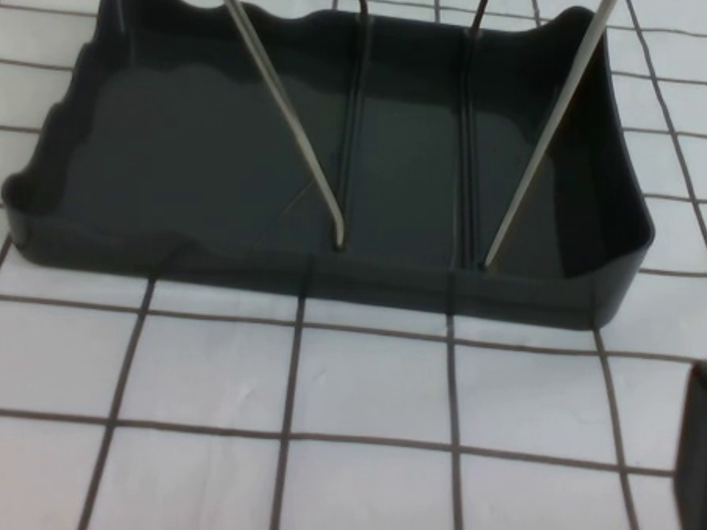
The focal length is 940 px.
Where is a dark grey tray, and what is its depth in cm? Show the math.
Position in the image: (166, 170)
Endpoints: (56, 105), (632, 174)
Apparent size = √((632 − 56)² + (174 − 105)²) = 580 px
Real size ≈ 21.7 cm
Depth = focal length × real size / apparent size = 940 × 21.7 / 580 = 35.2 cm
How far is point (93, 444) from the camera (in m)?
0.264
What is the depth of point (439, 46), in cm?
41.0
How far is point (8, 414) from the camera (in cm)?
26.8
